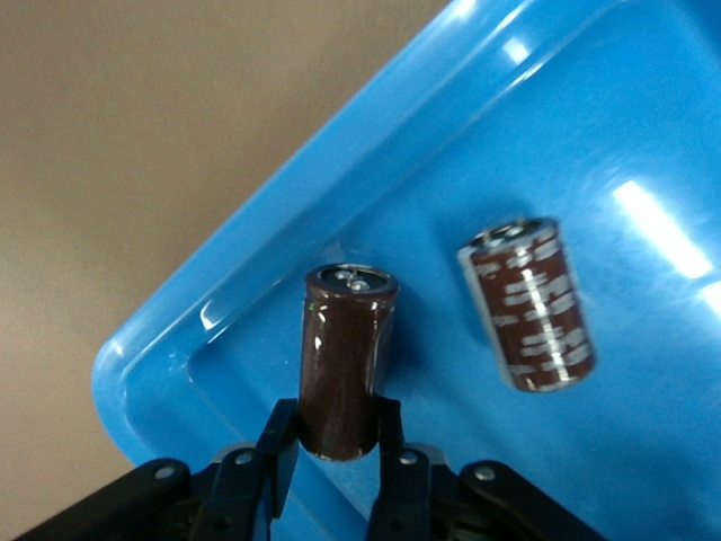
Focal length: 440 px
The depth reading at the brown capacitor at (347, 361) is 5.3 inches.
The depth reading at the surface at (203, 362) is 7.3 inches.
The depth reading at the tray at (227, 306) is 6.4 inches.
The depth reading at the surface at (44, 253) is 7.6 inches.
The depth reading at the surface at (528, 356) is 4.9 inches.
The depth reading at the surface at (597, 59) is 4.8 inches.
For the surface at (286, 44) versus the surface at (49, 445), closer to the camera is the surface at (286, 44).
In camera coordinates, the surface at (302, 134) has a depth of 6.0 inches.
